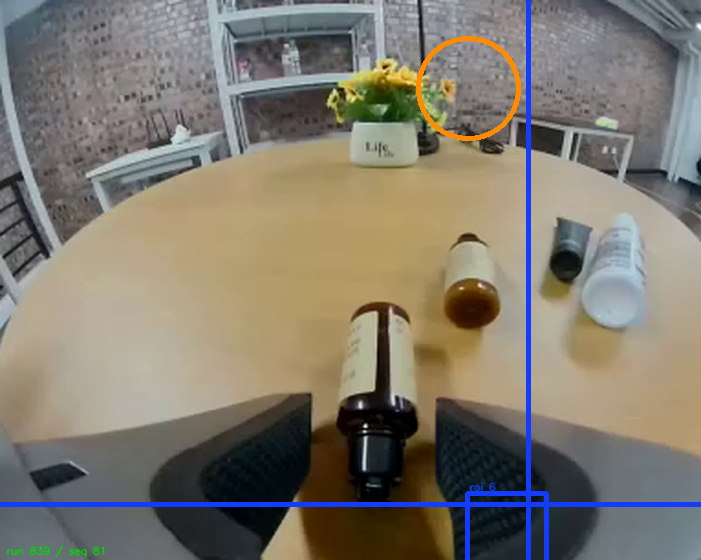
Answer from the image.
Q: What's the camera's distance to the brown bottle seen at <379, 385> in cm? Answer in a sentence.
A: The scene depth at the brown bottle seen at <379, 385> is 9.7 centimetres.
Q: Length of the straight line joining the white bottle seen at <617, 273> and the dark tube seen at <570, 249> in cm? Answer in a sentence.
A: The real-world distance between the white bottle seen at <617, 273> and the dark tube seen at <570, 249> is approximately 4.3 centimetres.
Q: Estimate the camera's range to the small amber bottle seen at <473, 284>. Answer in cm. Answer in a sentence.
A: The small amber bottle seen at <473, 284> is at a depth of 13.8 centimetres.
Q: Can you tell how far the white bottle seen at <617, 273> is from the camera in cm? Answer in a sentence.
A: Relative to the camera, the white bottle seen at <617, 273> sits at a depth of 12.0 centimetres.
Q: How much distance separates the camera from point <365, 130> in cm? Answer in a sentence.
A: The camera sees point <365, 130> at a depth of 43.9 centimetres.
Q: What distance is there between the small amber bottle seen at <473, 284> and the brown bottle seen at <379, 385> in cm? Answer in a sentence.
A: The vector from the small amber bottle seen at <473, 284> to the brown bottle seen at <379, 385> has a length of 7.7 centimetres.
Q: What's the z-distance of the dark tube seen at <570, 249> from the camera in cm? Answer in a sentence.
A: The z-distance from the camera to the dark tube seen at <570, 249> is 15.9 centimetres.
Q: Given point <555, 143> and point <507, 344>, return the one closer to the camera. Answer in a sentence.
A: Of point <555, 143> and point <507, 344>, the one in front from the camera's view is point <507, 344>.
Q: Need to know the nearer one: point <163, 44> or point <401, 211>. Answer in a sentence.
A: From the camera's viewpoint, the closer of point <163, 44> and point <401, 211> is point <401, 211>.
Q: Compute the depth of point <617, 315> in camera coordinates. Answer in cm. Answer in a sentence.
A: Point <617, 315> has a depth from the camera of 12.3 centimetres.
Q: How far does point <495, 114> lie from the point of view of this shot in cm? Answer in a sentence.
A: The camera sees point <495, 114> at a depth of 226.5 centimetres.
